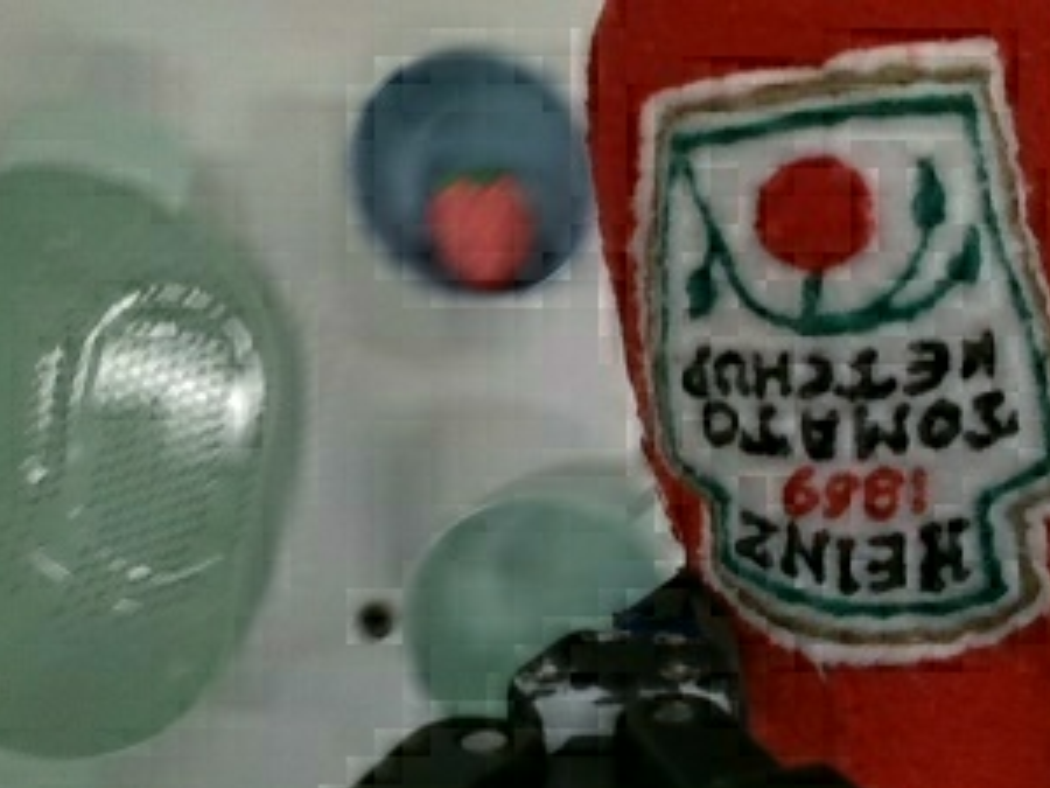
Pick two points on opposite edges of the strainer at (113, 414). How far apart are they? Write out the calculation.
Real size ≈ 25.1 cm
Edges: (113, 180), (113, 751)
Apparent size = 751 − 180 = 571 px
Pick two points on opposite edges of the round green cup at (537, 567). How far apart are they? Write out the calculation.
Real size ≈ 12.4 cm
Edges: (414, 667), (638, 487)
Apparent size = √((638 − 414)² + (667 − 487)²) = 287 px
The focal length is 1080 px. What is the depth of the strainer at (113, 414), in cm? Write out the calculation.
Depth = focal length × real size ÷ apparent size = 1080 × 25.1 ÷ 571 = 47.5 cm
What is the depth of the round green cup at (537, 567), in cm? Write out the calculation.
Depth = focal length × real size ÷ apparent size = 1080 × 12.4 ÷ 287 = 46.7 cm
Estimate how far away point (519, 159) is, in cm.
48.6
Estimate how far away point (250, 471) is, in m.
0.481
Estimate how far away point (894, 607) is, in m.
0.143
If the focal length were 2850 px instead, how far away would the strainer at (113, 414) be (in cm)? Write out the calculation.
Depth = focal length × real size ÷ apparent size = 2850 × 25.1 ÷ 571 = 125.3 cm
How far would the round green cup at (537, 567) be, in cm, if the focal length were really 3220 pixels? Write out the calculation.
Depth = focal length × real size ÷ apparent size = 3220 × 12.4 ÷ 287 = 139.1 cm
